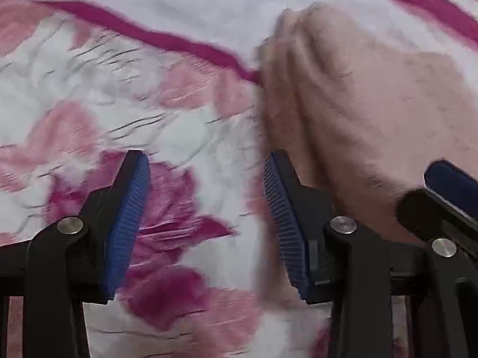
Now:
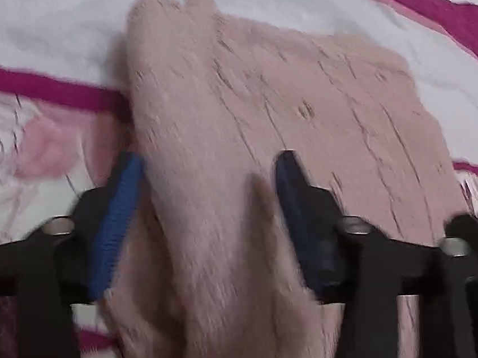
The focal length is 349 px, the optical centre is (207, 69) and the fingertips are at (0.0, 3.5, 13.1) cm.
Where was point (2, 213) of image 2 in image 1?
[147, 130]
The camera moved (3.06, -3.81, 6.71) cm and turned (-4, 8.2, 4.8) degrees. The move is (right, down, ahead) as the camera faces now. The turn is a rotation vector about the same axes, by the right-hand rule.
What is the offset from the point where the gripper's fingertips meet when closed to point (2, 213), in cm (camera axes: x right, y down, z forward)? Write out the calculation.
In image 1: (147, 130)
Lens distortion: too large to triangulate
Estimated depth: about 12.3 cm
Right of the camera: about -8.9 cm
Down from the camera: about 6.2 cm
From the fingertips = (right, down, depth) - fingertips = (-8.9, 6.2, 12.3) - (0.0, 3.5, 13.1) = (-8.9, 2.7, -0.8) cm
Would closing now pinch that exact spot? no
